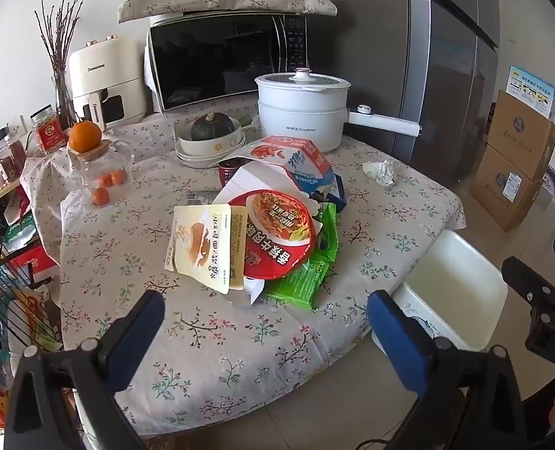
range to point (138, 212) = 422 mm.
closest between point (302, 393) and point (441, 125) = Point (302, 393).
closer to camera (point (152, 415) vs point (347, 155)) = Point (152, 415).
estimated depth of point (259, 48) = 547 mm.
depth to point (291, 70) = 625 mm.
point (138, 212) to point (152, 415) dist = 369 mm.
